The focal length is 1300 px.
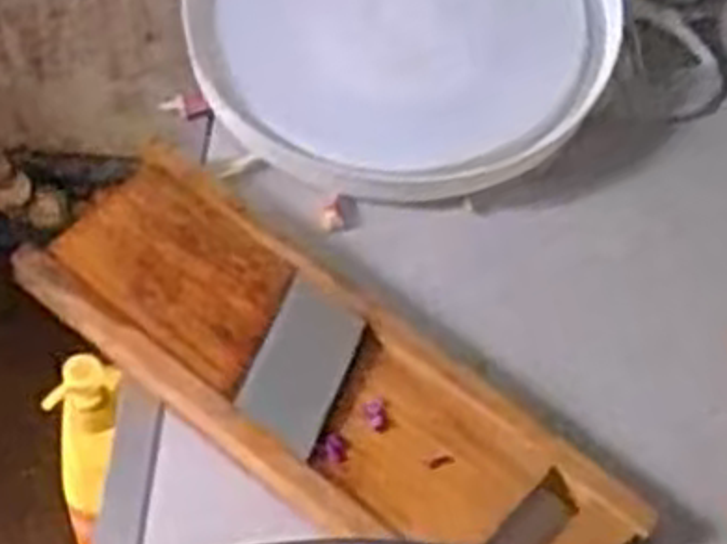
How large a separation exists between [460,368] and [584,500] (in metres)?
0.085

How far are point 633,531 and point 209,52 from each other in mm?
323

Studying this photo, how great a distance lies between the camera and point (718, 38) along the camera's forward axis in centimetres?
74.5

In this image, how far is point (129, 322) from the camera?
0.600 meters

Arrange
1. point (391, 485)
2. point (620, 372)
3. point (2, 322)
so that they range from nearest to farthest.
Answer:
point (391, 485) → point (620, 372) → point (2, 322)

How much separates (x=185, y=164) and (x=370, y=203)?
0.319 ft

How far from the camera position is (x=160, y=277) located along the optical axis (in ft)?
2.033

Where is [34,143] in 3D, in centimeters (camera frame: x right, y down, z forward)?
(-28.9, -11.3, 113.1)

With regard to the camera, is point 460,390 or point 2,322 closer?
point 460,390

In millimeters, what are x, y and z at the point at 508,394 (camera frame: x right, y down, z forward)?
(68, 58, 618)

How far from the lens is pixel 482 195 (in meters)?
0.681

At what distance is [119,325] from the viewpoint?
59.5 cm

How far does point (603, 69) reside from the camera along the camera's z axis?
70.8cm

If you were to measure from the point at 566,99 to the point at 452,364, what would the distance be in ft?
0.547

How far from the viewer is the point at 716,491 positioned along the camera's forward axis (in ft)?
2.129

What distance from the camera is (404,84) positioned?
2.266 feet

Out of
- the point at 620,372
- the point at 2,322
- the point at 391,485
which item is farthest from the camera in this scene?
the point at 2,322

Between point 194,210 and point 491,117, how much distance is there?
6.55 inches

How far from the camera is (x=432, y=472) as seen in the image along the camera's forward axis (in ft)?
1.905

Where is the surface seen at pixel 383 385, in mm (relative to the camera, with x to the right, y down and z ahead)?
(9, 52, 603)

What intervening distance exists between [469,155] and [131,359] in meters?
0.210

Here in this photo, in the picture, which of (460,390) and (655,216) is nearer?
(460,390)
